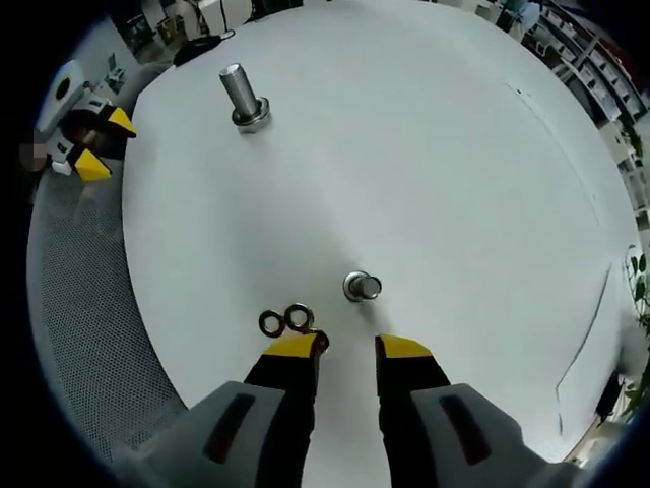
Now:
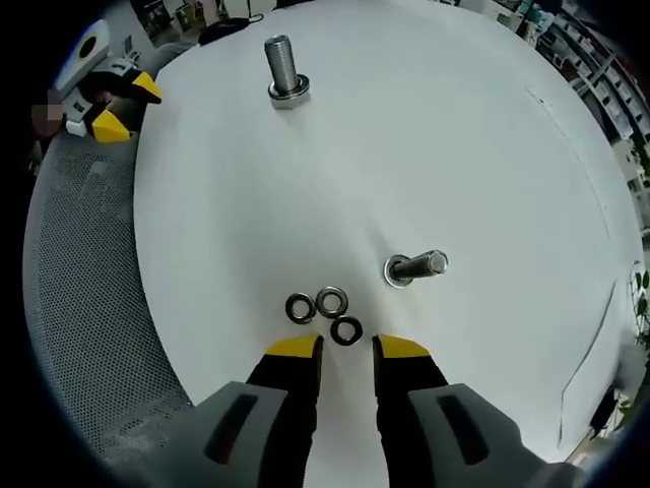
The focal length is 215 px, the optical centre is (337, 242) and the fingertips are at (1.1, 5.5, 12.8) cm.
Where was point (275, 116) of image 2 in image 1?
[241, 140]
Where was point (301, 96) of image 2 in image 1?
[262, 119]
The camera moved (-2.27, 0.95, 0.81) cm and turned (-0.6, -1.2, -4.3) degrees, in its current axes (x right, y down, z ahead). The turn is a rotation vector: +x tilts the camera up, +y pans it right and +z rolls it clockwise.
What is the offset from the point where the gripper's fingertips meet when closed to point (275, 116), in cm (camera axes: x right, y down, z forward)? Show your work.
Same point in image 1: (241, 140)
Lens distortion: too large to triangulate
Depth ≈ 15.9 cm
Right of the camera ≈ -5.4 cm
Down from the camera ≈ -11.1 cm
Offset = (right, down, depth) - fingertips = (-5.4, -11.1, 15.9) - (1.1, 5.5, 12.8) = (-6.5, -16.6, 3.1) cm
Would the fingertips close on that exact spot? no
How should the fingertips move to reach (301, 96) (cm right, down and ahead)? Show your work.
Same point in image 1: (262, 119)
Lens distortion: too large to triangulate
Depth ≈ 14.9 cm
Right of the camera ≈ -3.1 cm
Down from the camera ≈ -12.4 cm
Offset = (right, down, depth) - fingertips = (-3.1, -12.4, 14.9) - (1.1, 5.5, 12.8) = (-4.2, -17.9, 2.1) cm
Would the fingertips close on that exact spot? no
